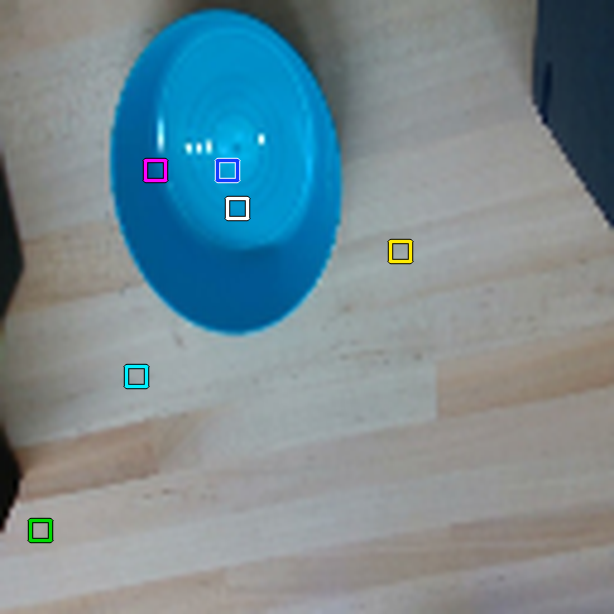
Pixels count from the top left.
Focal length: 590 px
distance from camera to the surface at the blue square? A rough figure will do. 34 centimetres.
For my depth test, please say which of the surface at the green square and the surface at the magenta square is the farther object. The surface at the green square.
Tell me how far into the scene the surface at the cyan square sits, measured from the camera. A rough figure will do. 39 centimetres.
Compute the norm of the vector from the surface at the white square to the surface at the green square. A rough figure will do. 24 centimetres.
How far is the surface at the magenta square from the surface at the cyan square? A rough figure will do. 11 centimetres.
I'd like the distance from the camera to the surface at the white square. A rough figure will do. 35 centimetres.
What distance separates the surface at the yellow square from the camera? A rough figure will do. 36 centimetres.
